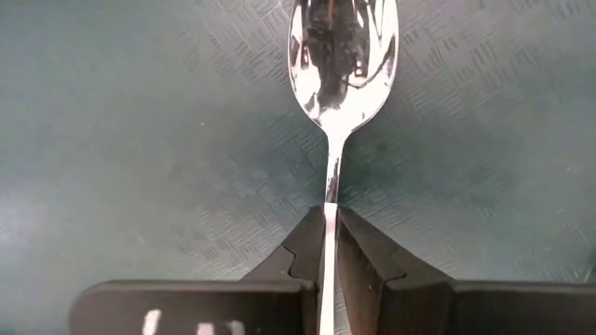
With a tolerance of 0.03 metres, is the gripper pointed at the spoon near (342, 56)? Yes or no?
no
